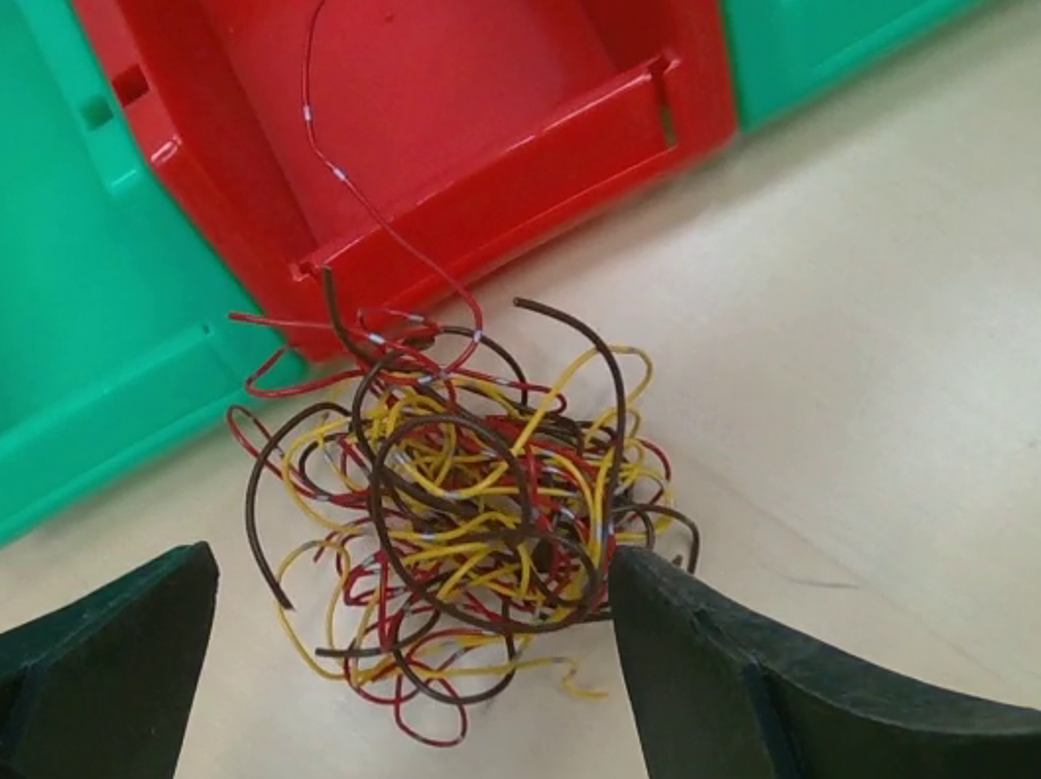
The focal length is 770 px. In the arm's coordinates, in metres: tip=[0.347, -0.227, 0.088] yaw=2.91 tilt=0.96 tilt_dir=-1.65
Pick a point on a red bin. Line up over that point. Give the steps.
Red bin: at (489, 115)
Where the gripper would land: (451, 551)
Error right in the picture ≈ 0.006 m
Error up in the picture ≈ 0.125 m
Picture right, in the arm's axes = (cos(yaw), sin(yaw)) = (cos(2.91), sin(2.91)) = (-0.973, 0.230)
Picture up, in the arm's axes = (-sin(yaw), cos(yaw)) = (-0.230, -0.973)
Move = error right × picture right + error up × picture up = 0.006 × (-0.973, 0.230) + 0.125 × (-0.230, -0.973) = (-0.035, -0.120) m
Goal = tip + move = (0.347, -0.227) + (-0.035, -0.120) = (0.312, -0.347) m
Distance to move = √((-0.035)² + (-0.120)²) = 0.125 m
Lined up to begin with (within 0.02 m)? 0.125 ≥ 0.02, so no
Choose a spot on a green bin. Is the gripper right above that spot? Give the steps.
Green bin: at (22, 335)
Where the gripper would land: (451, 551)
Error right in the picture ≈ -0.149 m
Error up in the picture ≈ 0.069 m
Picture right, in the arm's axes = (cos(yaw), sin(yaw)) = (cos(2.91), sin(2.91)) = (-0.973, 0.230)
Picture up, in the arm's axes = (-sin(yaw), cos(yaw)) = (-0.230, -0.973)
Move = error right × picture right + error up × picture up = -0.149 × (-0.973, 0.230) + 0.069 × (-0.230, -0.973) = (0.129, -0.101) m
Goal = tip + move = (0.347, -0.227) + (0.129, -0.101) = (0.476, -0.328) m
Distance to move = √(0.129² + (-0.101)²) = 0.164 m
Lined up (within 0.02 m)? 0.164 ≥ 0.02, so no
